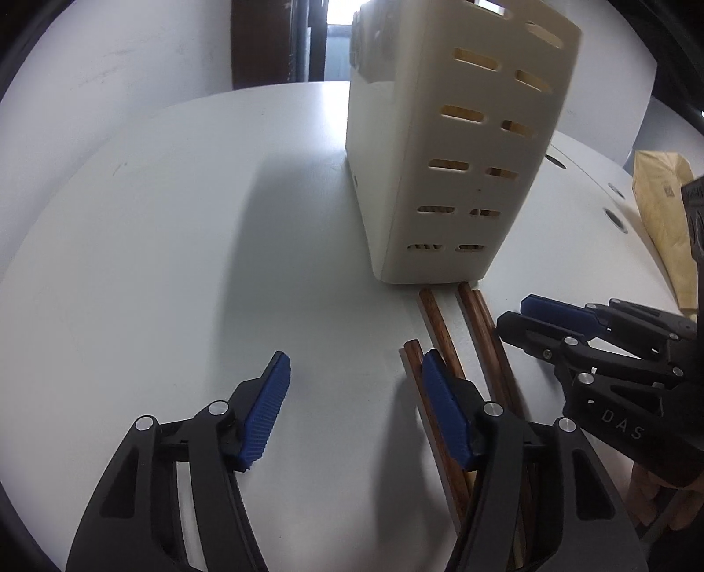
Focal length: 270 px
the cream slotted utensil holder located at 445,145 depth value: 0.081 m
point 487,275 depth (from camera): 0.177 m
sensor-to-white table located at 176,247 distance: 0.172 m
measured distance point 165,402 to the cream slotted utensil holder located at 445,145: 0.171 m
